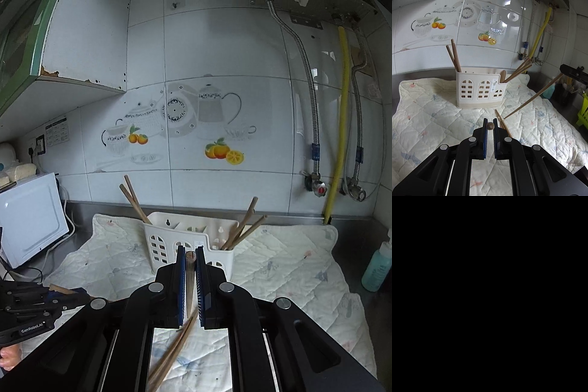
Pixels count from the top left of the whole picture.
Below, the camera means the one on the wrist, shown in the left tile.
Looking through the camera, the white appliance located at column 27, row 217 is about 17 inches away.
The scene depth at the point at column 271, row 210 is 19 inches.
Of the two, the point at column 106, row 64 and the point at column 301, row 246, the farther is the point at column 301, row 246.
The scene depth at the point at column 191, row 188 is 20 inches.
Between the point at column 90, row 185 and the point at column 192, row 50, the object deeper in the scene is the point at column 90, row 185.
